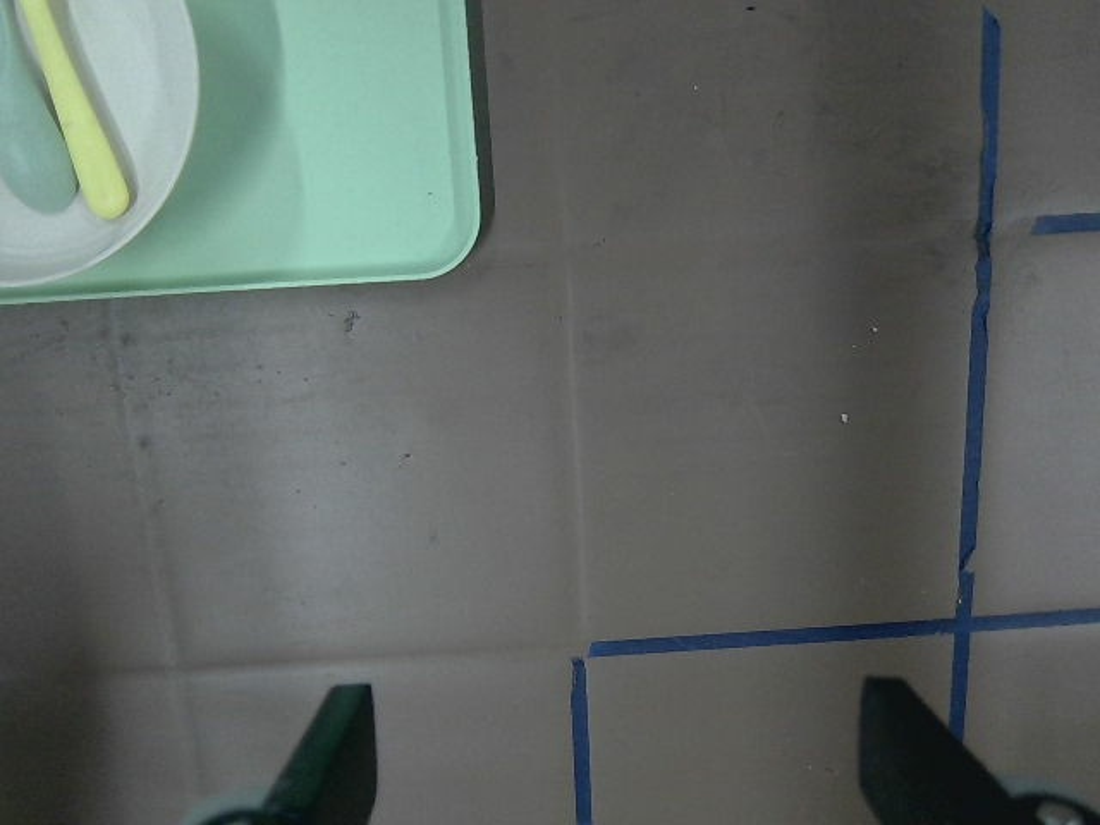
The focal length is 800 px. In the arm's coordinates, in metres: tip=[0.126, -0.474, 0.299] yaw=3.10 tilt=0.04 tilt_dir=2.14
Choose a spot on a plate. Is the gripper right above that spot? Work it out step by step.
Plate: at (131, 47)
Going straight down, the gripper lands at: (565, 443)
Offset right in the picture ≈ -0.218 m
Offset up in the picture ≈ 0.213 m
Picture right, in the arm's axes = (cos(yaw), sin(yaw)) = (cos(3.10), sin(3.10)) = (-0.999, 0.042)
Picture up, in the arm's axes = (-sin(yaw), cos(yaw)) = (-0.042, -0.999)
Move = offset right * picture right + offset up * picture up = -0.218 * (-0.999, 0.042) + 0.213 * (-0.042, -0.999) = (0.209, -0.222) m
New position = tip + move = (0.126, -0.474) + (0.209, -0.222) = (0.335, -0.696) m
Length of the move = sqrt(0.209^2 + (-0.222)^2) = 0.305 m
Lined up (within 0.02 m)? 0.305 >= 0.02, so no
